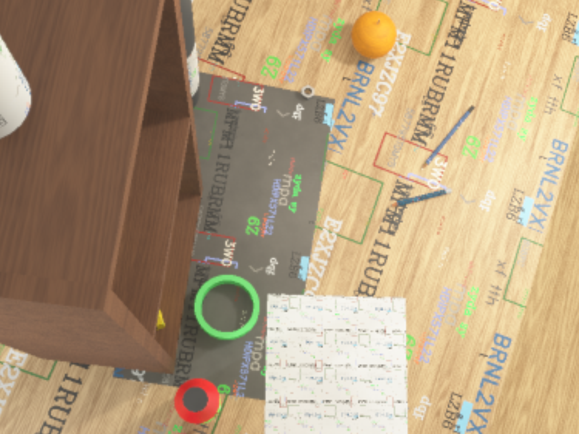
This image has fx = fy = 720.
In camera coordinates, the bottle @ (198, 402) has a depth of 86.4 centimeters.
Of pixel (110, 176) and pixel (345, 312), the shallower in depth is pixel (110, 176).
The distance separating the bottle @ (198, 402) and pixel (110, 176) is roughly 43.7 centimeters.
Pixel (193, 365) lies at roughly 103.8 centimeters from the camera.
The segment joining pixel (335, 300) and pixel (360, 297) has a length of 3.8 centimeters.
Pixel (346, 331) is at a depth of 106.8 centimeters.
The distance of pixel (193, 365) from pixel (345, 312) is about 23.5 centimeters.
